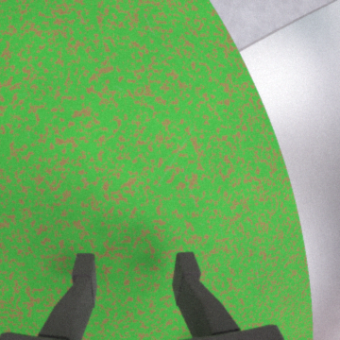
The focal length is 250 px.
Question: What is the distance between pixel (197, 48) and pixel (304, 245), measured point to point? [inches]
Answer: About 6.7 inches, straight-line.

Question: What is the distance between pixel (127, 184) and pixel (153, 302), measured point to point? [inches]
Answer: About 3.1 inches, straight-line.

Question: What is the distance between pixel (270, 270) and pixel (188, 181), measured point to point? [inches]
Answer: About 4.0 inches, straight-line.

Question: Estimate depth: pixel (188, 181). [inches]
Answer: The depth is 5.8 inches.

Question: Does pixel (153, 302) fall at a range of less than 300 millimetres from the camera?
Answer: Yep.

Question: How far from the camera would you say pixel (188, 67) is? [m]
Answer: The depth is 0.143 metres.

